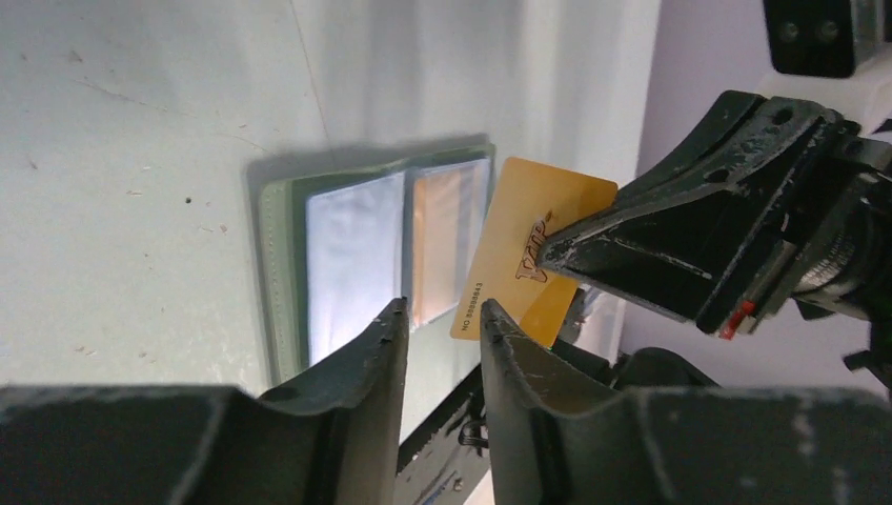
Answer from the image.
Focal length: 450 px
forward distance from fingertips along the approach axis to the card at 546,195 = 6 cm
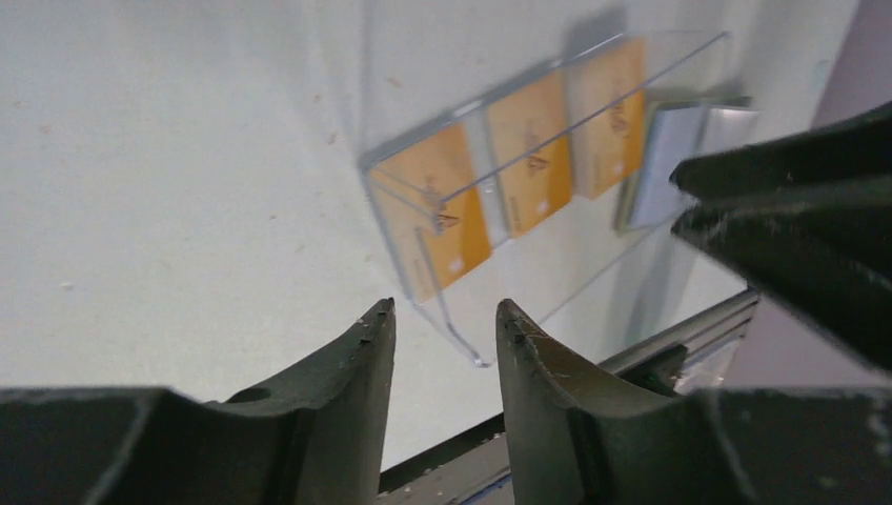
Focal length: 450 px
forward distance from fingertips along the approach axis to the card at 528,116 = 14 cm
